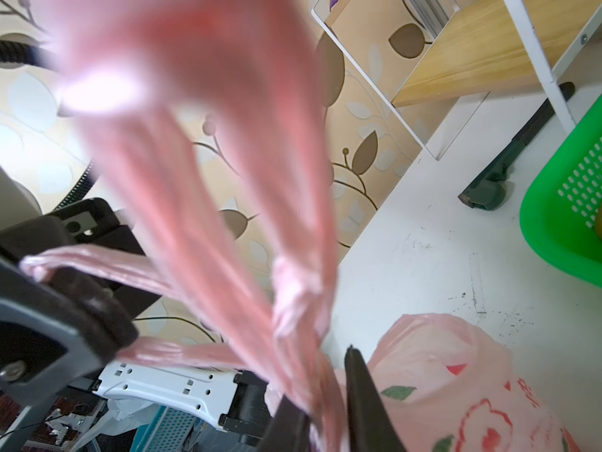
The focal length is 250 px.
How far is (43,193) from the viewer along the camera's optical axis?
55.5 centimetres

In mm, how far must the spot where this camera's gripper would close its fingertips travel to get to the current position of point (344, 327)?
430

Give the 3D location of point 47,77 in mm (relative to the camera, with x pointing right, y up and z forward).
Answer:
(-445, 248, 501)

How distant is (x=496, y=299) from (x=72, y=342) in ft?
1.23

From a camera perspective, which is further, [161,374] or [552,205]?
[161,374]

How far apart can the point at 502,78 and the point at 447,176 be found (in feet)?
0.81

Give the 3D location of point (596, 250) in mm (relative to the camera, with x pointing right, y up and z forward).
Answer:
(280, -22, 208)

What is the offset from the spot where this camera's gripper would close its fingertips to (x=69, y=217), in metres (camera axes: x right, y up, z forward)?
(-0.139, 0.053, 0.063)

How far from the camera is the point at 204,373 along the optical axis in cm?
39.0

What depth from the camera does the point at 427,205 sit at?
0.47 m

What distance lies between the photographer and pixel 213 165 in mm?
589

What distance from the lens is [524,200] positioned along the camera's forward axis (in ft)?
0.74

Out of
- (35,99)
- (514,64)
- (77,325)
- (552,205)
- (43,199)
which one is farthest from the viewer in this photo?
(43,199)

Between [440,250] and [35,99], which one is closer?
[440,250]

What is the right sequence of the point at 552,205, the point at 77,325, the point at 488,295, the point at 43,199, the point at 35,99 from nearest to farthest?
the point at 77,325 → the point at 552,205 → the point at 488,295 → the point at 35,99 → the point at 43,199

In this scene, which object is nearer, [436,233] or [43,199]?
[436,233]

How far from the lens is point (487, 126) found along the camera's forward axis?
445 millimetres

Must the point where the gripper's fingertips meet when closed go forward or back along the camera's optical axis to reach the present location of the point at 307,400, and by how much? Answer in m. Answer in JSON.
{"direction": "back", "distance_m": 0.024}

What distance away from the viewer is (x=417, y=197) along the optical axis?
513 millimetres

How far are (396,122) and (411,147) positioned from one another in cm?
7.9

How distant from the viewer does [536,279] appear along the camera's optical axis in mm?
263

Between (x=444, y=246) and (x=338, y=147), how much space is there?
13.78 inches

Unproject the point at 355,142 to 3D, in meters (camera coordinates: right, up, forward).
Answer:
(0.142, 0.201, 0.629)

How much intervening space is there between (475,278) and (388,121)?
1.455ft

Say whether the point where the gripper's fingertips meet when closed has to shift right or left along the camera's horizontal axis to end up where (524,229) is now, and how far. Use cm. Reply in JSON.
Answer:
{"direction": "right", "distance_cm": 19.9}

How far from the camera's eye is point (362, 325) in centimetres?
45.6

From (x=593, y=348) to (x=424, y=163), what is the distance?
1.389ft
